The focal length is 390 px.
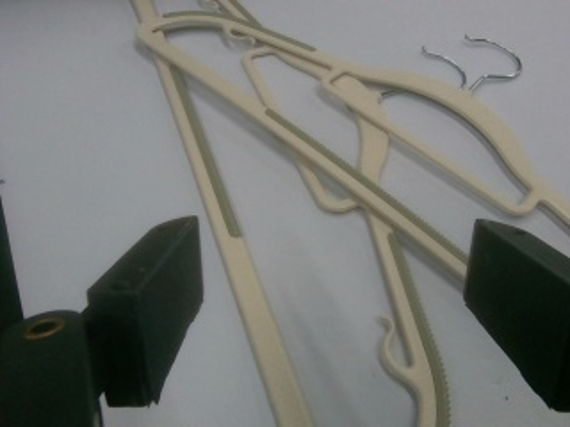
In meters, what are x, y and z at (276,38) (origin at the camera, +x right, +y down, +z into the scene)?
(-0.006, -0.136, 0.300)

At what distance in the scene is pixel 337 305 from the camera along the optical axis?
7.27 inches

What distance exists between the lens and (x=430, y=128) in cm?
25.3

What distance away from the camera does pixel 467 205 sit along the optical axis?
0.717 feet

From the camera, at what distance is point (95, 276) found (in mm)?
191

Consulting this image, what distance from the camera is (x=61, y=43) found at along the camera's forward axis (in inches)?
11.54

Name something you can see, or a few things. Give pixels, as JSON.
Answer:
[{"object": "hangers", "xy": [419, 98]}]

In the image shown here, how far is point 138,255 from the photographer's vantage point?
78mm

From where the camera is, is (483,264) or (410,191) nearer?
(483,264)

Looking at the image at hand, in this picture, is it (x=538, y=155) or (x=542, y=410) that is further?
(x=538, y=155)

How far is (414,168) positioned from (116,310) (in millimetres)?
204

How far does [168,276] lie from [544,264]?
0.074m

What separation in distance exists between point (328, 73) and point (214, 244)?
0.513ft

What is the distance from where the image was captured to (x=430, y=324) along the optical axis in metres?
0.179

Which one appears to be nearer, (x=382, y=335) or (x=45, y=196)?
(x=382, y=335)

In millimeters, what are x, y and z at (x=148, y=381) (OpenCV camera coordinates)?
(-24, 30, 69)

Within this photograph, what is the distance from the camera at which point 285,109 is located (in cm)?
25.9

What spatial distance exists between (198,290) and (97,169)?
166mm
